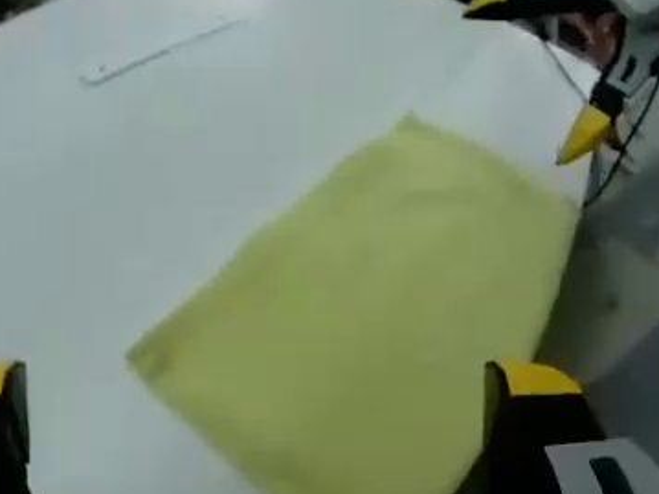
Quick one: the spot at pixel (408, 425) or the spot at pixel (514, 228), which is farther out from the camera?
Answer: spot at pixel (514, 228)
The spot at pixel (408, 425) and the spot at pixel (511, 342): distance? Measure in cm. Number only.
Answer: 9.8
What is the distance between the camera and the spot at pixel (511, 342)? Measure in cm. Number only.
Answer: 25.7
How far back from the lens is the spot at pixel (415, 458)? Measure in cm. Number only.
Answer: 20.7
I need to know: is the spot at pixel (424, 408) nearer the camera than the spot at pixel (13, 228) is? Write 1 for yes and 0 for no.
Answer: 1
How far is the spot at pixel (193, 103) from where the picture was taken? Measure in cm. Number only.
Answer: 39.7
